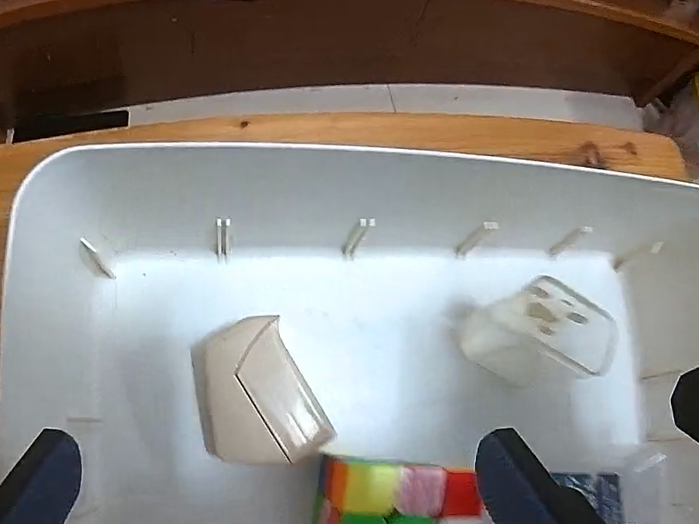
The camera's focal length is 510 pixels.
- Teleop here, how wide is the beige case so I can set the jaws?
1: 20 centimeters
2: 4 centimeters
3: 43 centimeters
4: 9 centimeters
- 2
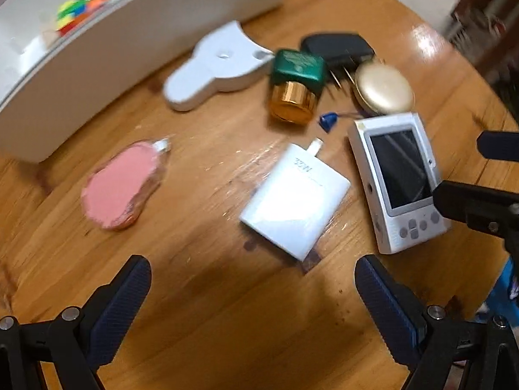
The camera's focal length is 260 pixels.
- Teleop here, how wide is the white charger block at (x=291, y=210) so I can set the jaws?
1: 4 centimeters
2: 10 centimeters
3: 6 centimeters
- 1
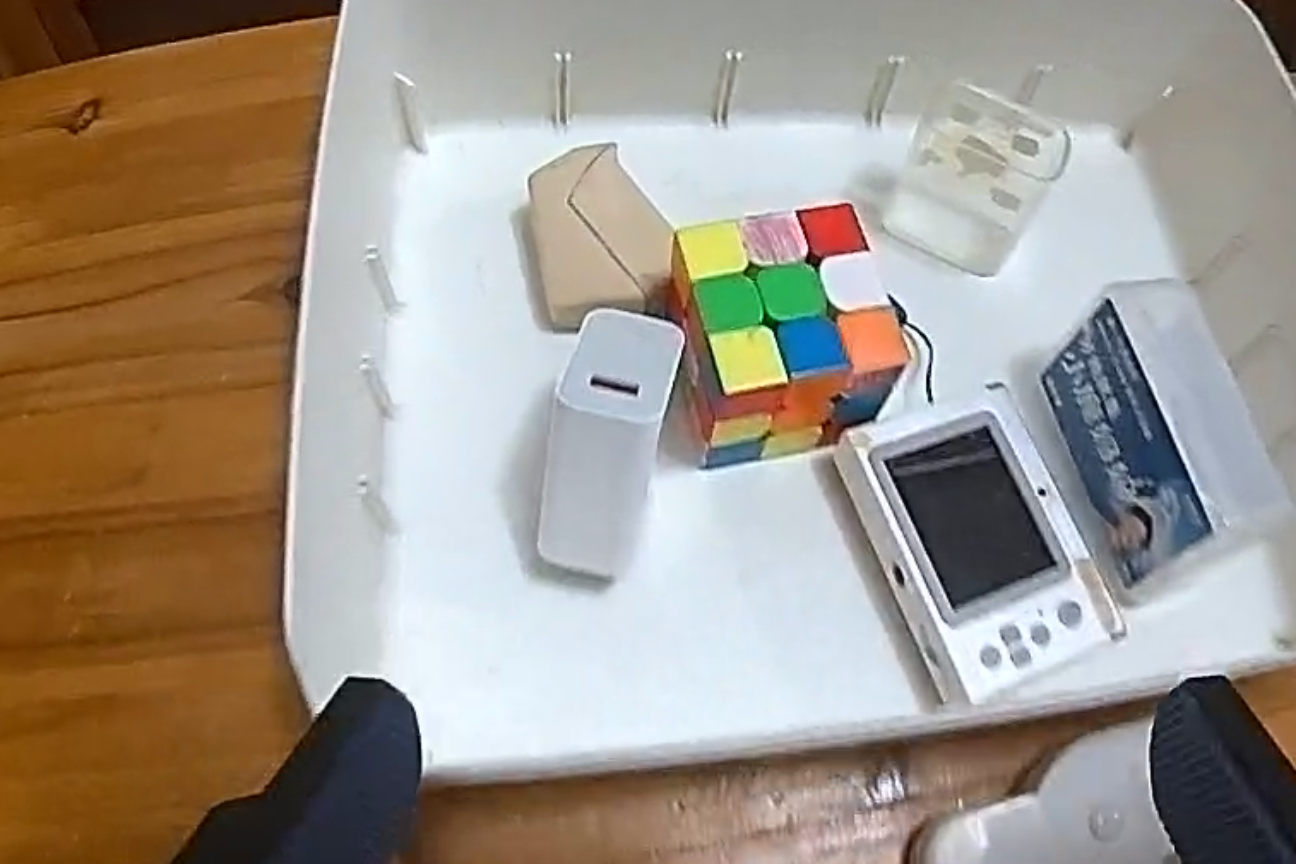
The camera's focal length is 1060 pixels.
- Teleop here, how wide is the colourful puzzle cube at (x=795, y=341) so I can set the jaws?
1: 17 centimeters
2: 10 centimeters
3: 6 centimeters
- 3
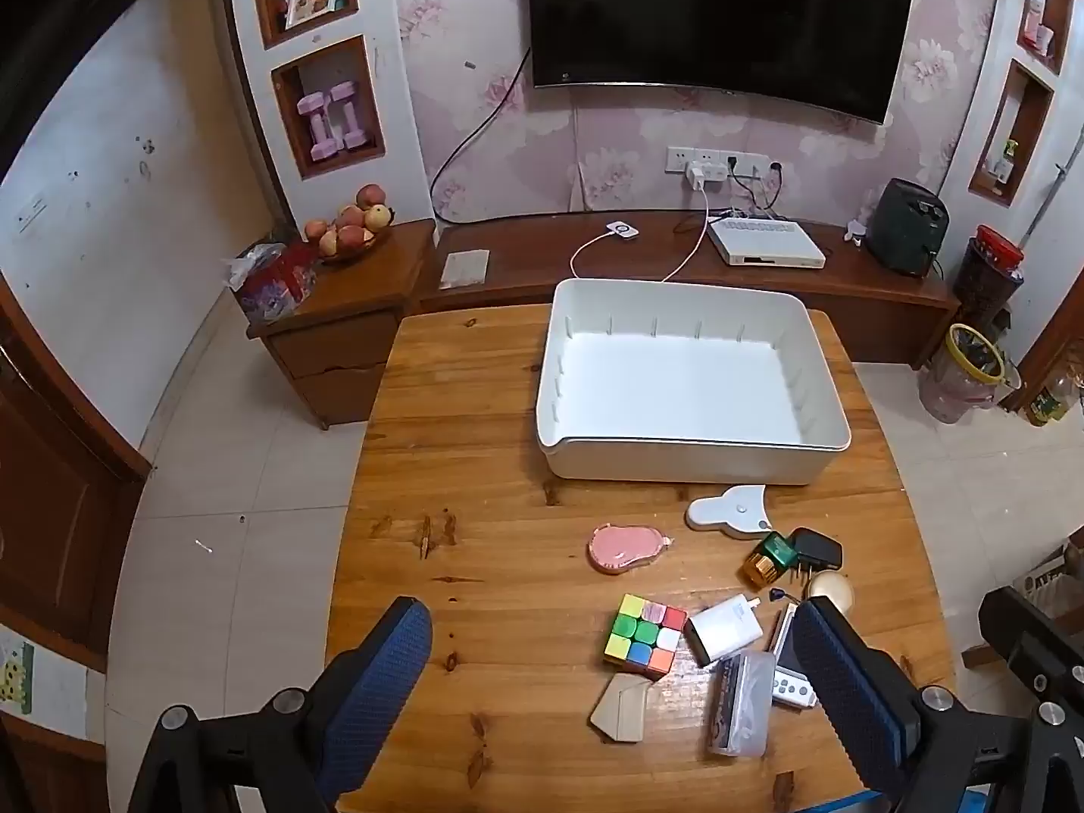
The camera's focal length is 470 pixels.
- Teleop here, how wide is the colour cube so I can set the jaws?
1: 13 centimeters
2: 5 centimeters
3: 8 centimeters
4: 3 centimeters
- 2
